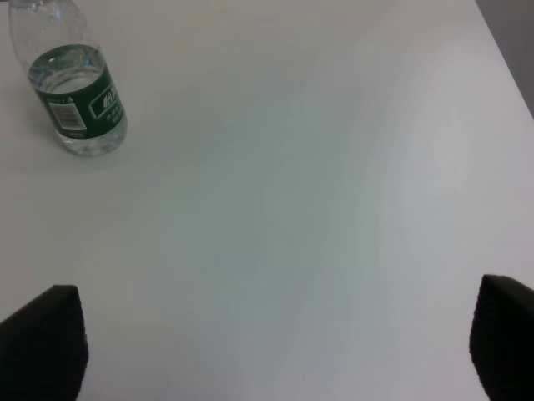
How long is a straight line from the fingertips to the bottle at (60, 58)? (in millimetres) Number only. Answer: 324
